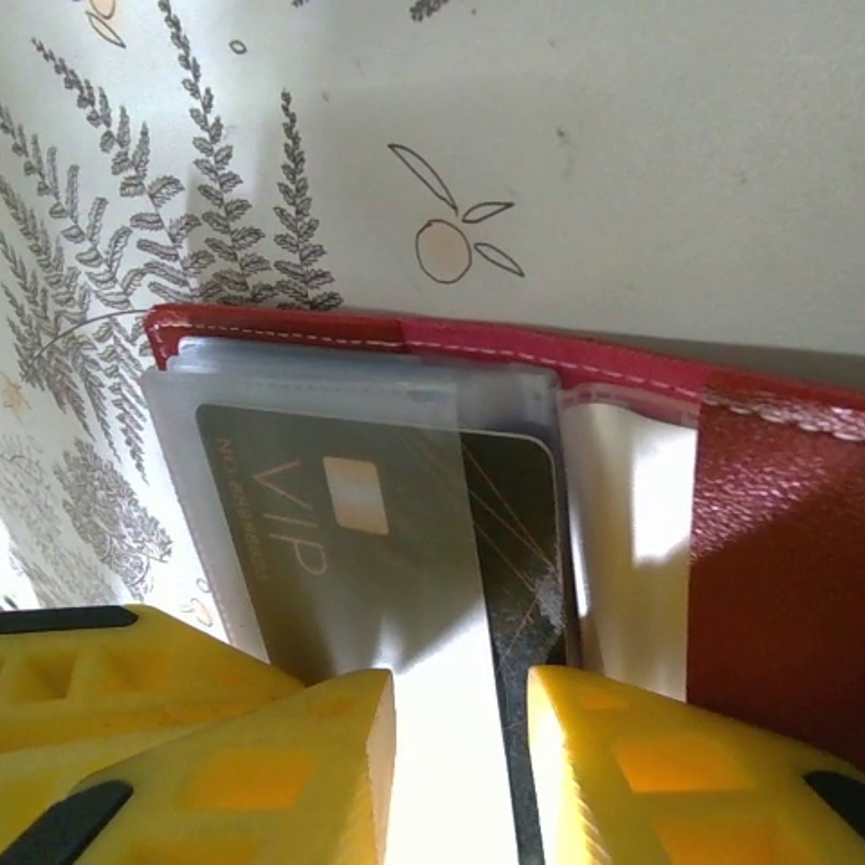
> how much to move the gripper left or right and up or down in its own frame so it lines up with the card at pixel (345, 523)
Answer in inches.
Shift 0.6 in to the left and 0.8 in up.
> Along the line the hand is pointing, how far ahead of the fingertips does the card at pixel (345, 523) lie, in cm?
1.1 cm along the approach axis.
